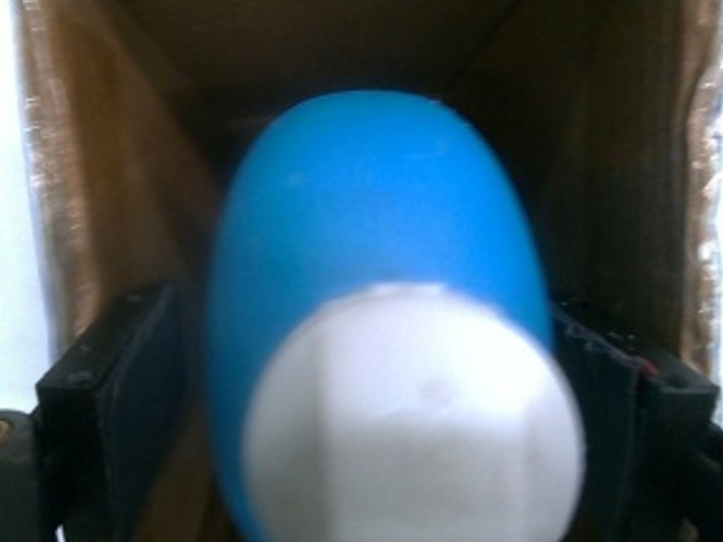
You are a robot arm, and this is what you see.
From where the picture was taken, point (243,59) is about 14.1 centimeters away.
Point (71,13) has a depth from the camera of 8.4 centimeters.
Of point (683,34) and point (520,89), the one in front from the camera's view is point (683,34).
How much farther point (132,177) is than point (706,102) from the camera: 2.3 centimeters.
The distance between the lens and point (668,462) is 7.1 centimeters.
